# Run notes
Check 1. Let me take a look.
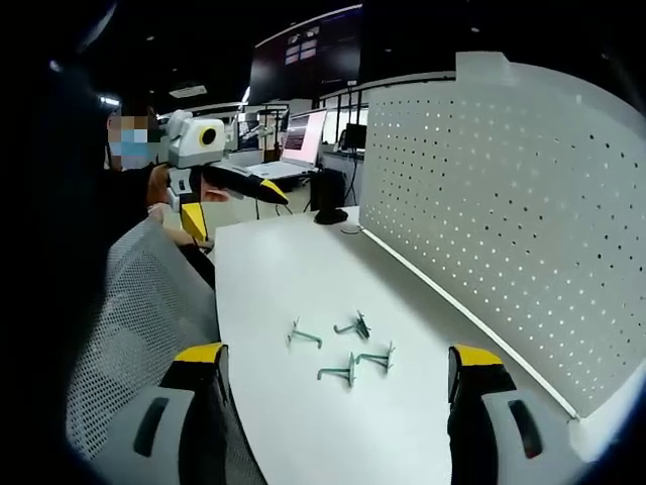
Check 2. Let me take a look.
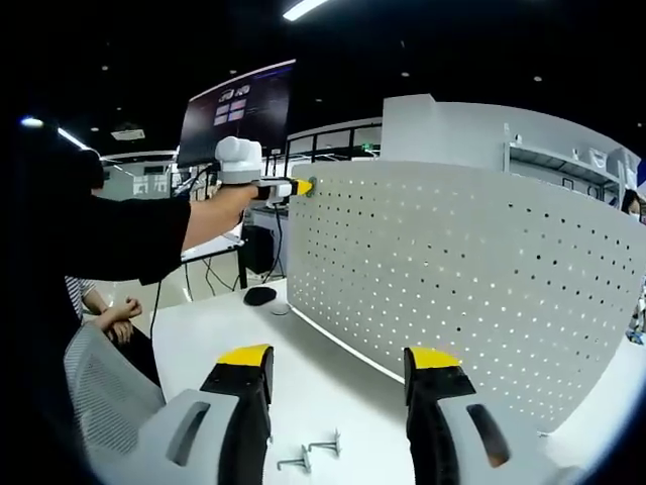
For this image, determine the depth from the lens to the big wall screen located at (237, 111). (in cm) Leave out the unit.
58.5

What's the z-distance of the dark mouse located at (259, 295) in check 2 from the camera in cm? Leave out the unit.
57.8

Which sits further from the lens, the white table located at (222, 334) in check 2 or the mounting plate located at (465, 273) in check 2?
white table

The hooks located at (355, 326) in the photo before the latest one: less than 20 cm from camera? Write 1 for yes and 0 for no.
0

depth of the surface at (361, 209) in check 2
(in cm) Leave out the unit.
34.8

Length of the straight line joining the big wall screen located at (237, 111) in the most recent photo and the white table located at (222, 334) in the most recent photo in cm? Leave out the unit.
70.3

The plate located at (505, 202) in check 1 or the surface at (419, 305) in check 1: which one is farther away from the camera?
surface at (419, 305) in check 1

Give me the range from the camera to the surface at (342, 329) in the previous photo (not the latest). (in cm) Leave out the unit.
28.3

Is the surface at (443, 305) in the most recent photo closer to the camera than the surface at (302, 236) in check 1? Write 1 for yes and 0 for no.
1

